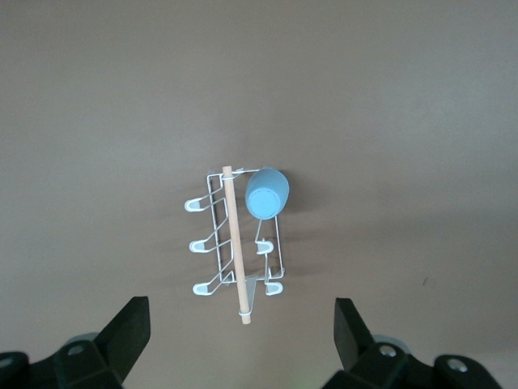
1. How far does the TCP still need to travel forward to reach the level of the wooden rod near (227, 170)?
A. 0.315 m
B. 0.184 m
A
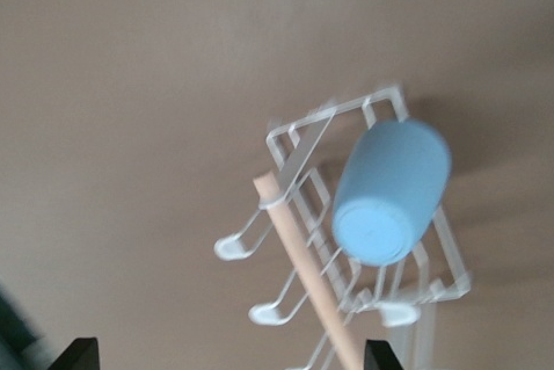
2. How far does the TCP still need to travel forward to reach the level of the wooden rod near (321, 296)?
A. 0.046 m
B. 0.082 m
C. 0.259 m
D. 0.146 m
D
